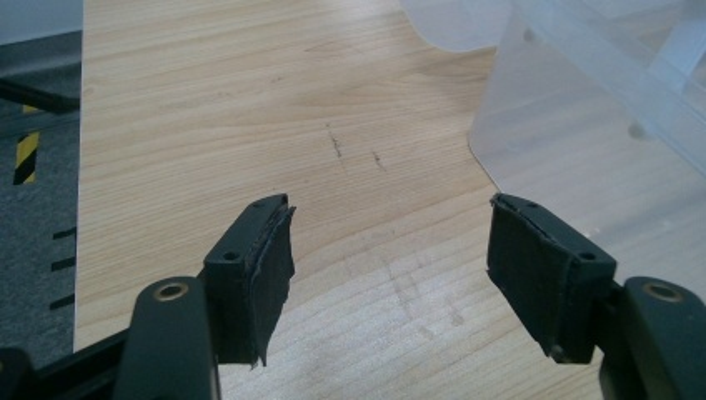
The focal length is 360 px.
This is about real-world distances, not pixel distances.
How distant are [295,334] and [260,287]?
9.7 centimetres

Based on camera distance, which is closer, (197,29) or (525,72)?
(525,72)

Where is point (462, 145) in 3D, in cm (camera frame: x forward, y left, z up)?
(22.7, -6.9, 3.3)

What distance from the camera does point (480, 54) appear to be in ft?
0.91

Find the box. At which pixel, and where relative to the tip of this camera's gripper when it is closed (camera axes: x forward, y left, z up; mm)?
(583,125), offset (33, -83, 36)

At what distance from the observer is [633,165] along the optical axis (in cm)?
13.1

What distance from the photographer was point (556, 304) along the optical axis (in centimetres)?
7.4

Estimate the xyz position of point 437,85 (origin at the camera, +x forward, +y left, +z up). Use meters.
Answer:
(0.257, -0.061, 0.081)

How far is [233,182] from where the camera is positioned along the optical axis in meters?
0.21

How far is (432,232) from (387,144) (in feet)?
0.21

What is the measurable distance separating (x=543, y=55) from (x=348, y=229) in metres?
0.12

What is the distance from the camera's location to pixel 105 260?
18.1 centimetres

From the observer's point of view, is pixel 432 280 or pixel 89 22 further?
pixel 89 22

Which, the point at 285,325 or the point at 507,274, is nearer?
the point at 507,274

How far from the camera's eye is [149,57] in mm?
270

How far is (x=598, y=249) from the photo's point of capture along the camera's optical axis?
71 mm

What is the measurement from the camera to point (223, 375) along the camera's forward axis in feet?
0.50

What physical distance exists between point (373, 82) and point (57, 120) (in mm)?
1173
